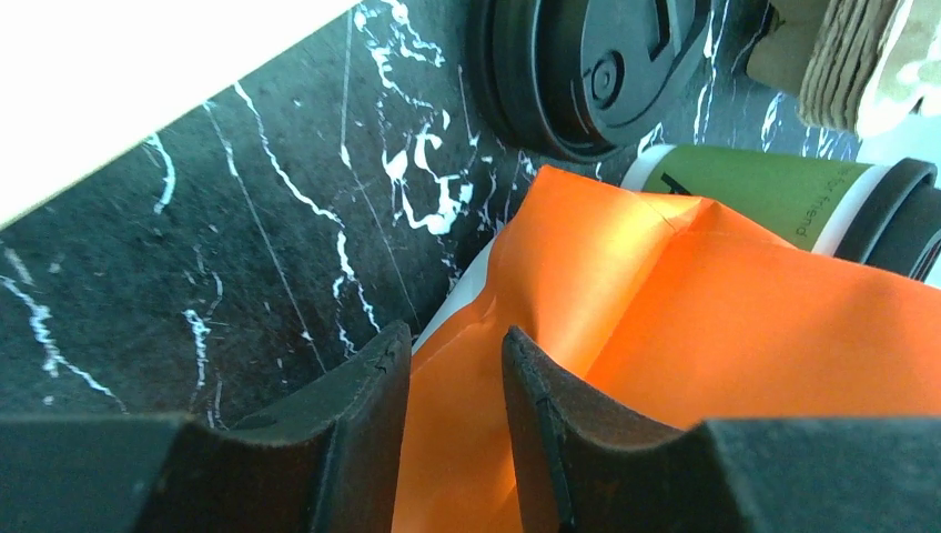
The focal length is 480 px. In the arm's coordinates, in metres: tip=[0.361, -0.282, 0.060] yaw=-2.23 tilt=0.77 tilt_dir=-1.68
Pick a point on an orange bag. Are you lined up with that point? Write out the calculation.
Orange bag: pixel (710, 322)
Where the gripper would land if lowered straight down: (454, 328)
Gap right in the picture ≈ 0.049 m
Gap up in the picture ≈ 0.010 m
Picture right, in the arm's axes = (cos(yaw), sin(yaw)) = (cos(-2.23), sin(-2.23)) = (-0.612, -0.790)
Picture up, in the arm's axes = (-sin(yaw), cos(yaw)) = (0.790, -0.612)
Move = gap right × picture right + gap up × picture up = 0.049 × (-0.612, -0.790) + 0.010 × (0.790, -0.612) = (-0.022, -0.045) m
New position = tip + move = (0.361, -0.282) + (-0.022, -0.045) = (0.339, -0.327) m
Length of the move = √((-0.022)² + (-0.045)²) = 0.050 m
Lined up (within 0.02 m)? 0.050 ≥ 0.02, so no
